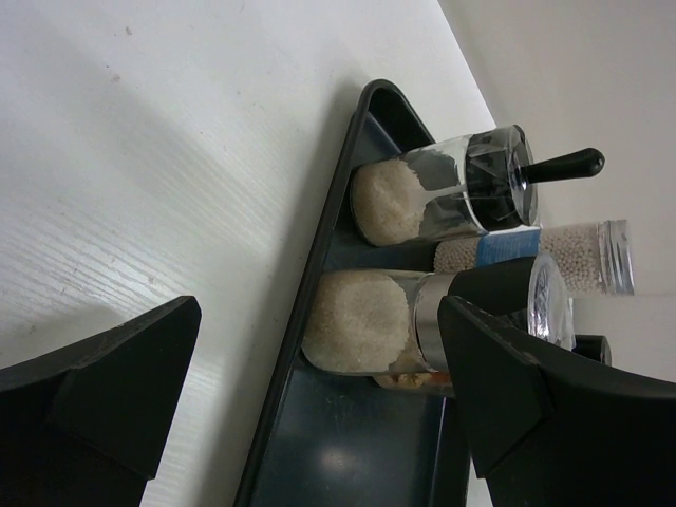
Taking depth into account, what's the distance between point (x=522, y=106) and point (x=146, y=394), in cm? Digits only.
62.6
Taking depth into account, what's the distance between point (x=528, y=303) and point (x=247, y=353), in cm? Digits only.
13.4
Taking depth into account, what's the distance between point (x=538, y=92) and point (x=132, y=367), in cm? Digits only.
61.6
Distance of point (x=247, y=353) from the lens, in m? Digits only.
0.212
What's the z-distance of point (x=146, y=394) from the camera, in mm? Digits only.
113
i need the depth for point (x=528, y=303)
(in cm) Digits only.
15.7
